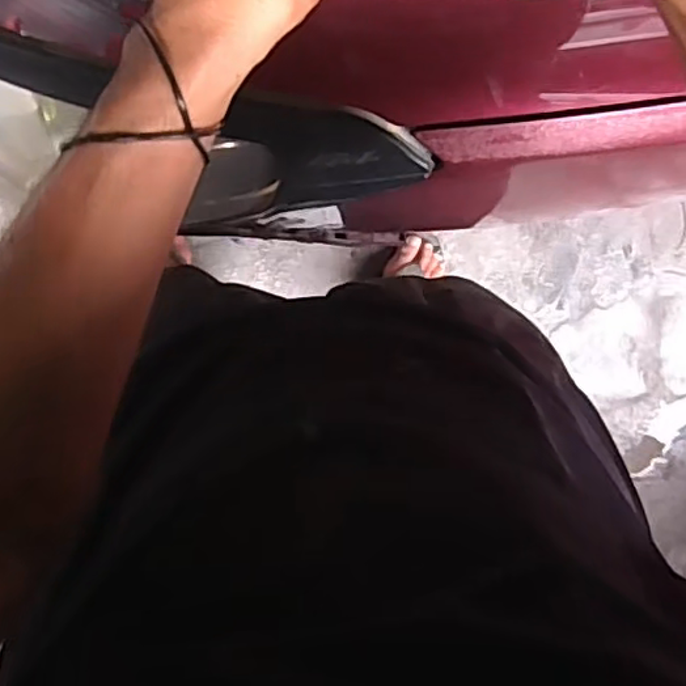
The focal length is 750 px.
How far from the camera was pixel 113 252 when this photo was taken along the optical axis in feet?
0.946

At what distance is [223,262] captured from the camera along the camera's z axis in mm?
1326

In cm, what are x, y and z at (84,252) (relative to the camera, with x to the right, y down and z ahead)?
(-9.8, -3.7, 28.3)

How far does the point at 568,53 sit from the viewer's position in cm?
35.2

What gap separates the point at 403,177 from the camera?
443 mm

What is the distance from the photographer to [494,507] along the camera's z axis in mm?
346

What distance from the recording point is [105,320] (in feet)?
0.975

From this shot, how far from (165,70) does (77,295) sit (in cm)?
9.1

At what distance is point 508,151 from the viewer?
1.388 feet

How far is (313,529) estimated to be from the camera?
12.58 inches

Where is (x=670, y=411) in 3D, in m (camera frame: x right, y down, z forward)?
(0.623, 0.109, 1.492)

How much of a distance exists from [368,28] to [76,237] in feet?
0.580

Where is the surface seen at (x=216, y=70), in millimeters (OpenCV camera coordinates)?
(-50, -108, 276)

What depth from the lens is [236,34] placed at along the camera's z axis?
0.891 ft

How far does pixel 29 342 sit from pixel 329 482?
133mm
